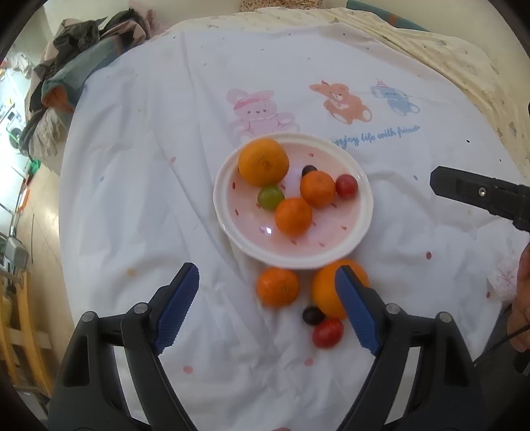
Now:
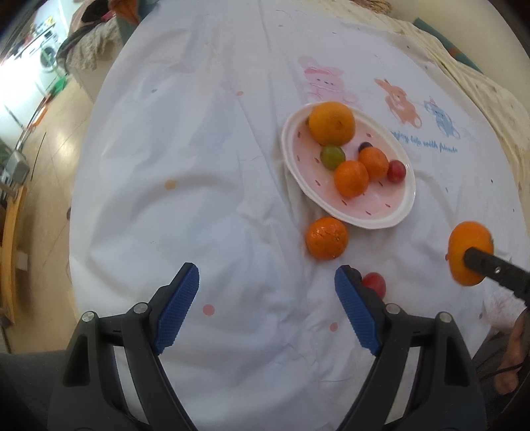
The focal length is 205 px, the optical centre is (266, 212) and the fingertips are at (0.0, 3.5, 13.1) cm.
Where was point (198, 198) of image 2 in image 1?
[154, 278]
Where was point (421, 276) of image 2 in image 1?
[400, 290]
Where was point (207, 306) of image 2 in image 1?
[186, 366]
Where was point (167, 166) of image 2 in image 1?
[124, 257]
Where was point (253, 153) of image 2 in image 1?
[193, 222]
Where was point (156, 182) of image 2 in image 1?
[120, 273]
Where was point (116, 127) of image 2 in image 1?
[80, 224]
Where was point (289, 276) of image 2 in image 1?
[247, 330]
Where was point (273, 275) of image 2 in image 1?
[233, 332]
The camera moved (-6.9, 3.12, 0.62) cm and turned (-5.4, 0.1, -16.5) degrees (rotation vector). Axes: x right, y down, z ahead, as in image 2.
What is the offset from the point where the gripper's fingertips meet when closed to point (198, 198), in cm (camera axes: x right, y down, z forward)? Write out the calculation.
Same point in image 1: (154, 278)
Lens distortion: too large to triangulate
Depth ~ 19.0 cm
Right of the camera ~ -6.6 cm
Down from the camera ~ -1.4 cm
Offset = (right, down, depth) - fingertips = (-6.6, -1.4, 19.0) - (0.0, 3.5, 13.1) = (-6.6, -4.9, 5.9) cm
Between the fingers? no
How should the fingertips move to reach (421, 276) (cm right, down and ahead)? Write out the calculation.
Same point in image 1: (400, 290)
Lens distortion: too large to triangulate
Depth ~ 20.0 cm
Right of the camera ~ 20.2 cm
Down from the camera ~ 8.3 cm
Offset = (right, down, depth) - fingertips = (20.2, 8.3, 20.0) - (0.0, 3.5, 13.1) = (20.2, 4.8, 6.9) cm
Between the fingers? no
